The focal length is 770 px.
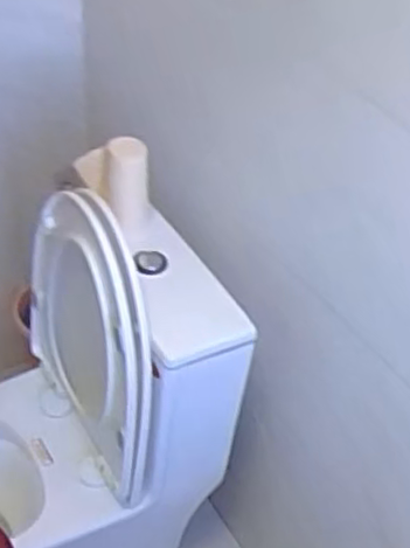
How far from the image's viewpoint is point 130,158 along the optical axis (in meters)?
1.144

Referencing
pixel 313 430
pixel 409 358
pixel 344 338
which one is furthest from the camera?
pixel 313 430

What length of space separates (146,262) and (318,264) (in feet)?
0.892

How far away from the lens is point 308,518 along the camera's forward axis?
1366mm

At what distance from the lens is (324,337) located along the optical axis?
1.217 meters

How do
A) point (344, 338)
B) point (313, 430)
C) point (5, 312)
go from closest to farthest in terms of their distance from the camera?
point (344, 338) < point (313, 430) < point (5, 312)

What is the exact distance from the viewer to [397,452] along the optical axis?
1128 mm

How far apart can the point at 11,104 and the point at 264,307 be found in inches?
23.63

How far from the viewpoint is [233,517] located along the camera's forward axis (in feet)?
5.010

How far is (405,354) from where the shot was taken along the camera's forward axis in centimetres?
106.7

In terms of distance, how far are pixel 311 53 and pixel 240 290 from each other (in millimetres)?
397

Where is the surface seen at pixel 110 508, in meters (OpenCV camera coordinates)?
(-0.158, 0.392, 1.245)

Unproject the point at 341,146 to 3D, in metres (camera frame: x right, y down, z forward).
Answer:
(0.206, -0.187, 1.211)

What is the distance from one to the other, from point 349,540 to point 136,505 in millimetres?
380

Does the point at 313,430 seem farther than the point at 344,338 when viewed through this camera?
Yes

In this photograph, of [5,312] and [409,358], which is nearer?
[409,358]

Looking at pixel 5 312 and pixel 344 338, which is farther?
pixel 5 312

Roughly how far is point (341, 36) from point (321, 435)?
0.620m

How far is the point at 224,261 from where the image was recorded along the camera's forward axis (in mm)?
1444

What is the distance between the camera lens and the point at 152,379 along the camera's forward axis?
1.101 m

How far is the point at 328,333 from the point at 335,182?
231 millimetres

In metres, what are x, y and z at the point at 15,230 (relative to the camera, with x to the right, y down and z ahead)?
(-0.392, -0.085, 1.620)

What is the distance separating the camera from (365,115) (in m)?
1.145
